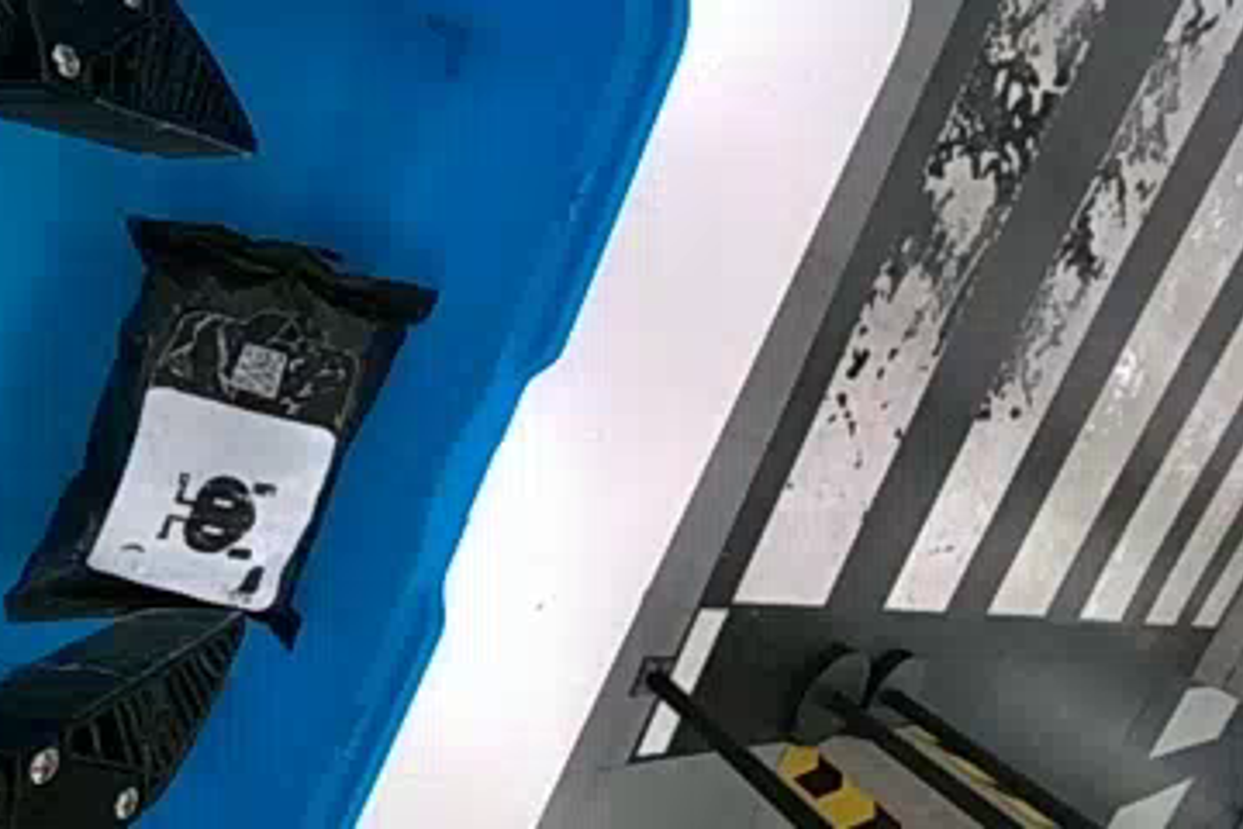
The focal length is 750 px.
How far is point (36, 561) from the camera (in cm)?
21.2
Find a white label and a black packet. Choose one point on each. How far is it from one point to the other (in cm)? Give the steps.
White label: at (226, 471), depth ~ 21.6 cm
Black packet: at (264, 336), depth ~ 21.7 cm
Gap across the image ~ 4.1 cm
Depth gap = 21.7 - 21.6 = 0.1 cm
Straight-line distance = sqrt(gap across the image**2 + depth gap**2) = sqrt(4.1**2 + 0.1**2) = 4.1 cm
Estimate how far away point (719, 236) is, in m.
0.35
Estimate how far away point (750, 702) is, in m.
2.02
